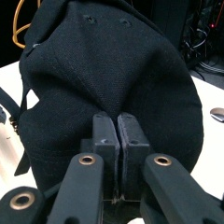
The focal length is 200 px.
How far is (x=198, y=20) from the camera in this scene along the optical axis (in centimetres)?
157.6

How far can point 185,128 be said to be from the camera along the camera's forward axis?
0.147 m

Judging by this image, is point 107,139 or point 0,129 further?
point 0,129

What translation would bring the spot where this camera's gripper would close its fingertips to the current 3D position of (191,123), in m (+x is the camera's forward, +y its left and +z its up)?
(0.039, -0.059, -0.002)

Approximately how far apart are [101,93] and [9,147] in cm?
35.2

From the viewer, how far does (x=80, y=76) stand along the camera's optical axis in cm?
10.8

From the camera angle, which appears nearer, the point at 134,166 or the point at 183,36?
the point at 134,166

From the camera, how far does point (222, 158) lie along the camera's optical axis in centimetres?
37.2

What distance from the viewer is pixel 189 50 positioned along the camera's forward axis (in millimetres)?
1621

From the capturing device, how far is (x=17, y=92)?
51.4 centimetres

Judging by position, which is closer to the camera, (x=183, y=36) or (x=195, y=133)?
(x=195, y=133)

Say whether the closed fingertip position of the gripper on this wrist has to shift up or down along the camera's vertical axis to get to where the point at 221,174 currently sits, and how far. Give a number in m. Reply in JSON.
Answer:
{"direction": "down", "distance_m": 0.096}

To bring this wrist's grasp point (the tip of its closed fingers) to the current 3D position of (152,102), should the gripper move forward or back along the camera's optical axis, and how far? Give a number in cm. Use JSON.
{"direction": "forward", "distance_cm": 2.4}

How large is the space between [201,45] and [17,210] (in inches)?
73.30

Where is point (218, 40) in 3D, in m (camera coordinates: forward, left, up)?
(1.755, -0.873, 0.589)

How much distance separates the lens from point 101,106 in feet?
0.359

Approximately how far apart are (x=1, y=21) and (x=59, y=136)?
124.9 cm

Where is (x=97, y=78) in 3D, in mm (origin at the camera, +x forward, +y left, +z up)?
(111, 8, 18)

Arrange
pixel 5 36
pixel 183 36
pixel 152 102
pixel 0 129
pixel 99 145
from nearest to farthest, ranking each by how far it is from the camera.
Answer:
pixel 99 145 → pixel 152 102 → pixel 0 129 → pixel 5 36 → pixel 183 36

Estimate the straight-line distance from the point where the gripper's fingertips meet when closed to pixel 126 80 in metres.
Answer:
0.026

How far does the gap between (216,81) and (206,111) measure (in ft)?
4.493

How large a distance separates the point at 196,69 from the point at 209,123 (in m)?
1.503

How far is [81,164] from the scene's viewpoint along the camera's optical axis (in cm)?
6.6

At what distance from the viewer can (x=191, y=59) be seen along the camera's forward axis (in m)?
1.678

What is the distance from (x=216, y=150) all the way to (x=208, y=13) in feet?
5.124

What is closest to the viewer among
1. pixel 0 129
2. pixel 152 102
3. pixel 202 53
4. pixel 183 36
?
pixel 152 102

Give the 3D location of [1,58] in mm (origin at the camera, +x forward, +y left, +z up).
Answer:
(1176, 676, 329)
